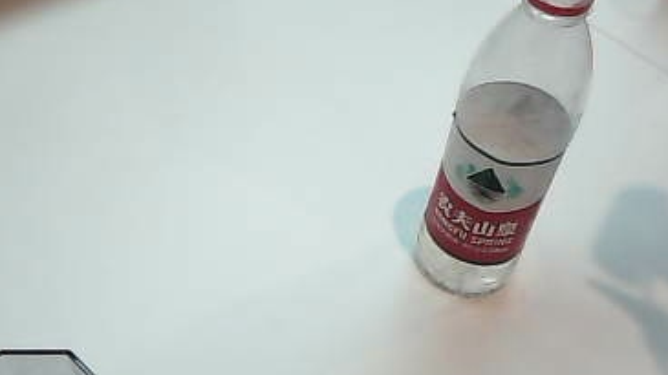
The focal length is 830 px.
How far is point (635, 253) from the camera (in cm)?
56.2
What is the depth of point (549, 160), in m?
0.445
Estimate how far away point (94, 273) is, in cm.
54.1
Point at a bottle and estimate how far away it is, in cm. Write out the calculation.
Position in the image: (524, 85)
Edge pixels: (459, 101), (566, 144)
Apparent size = sqrt((566 - 459)^2 + (144 - 101)^2) = 115 px
Physical size: about 5.9 cm
Distance = focal length * physical size / apparent size = 830 * 5.9 / 115 = 42.6 cm
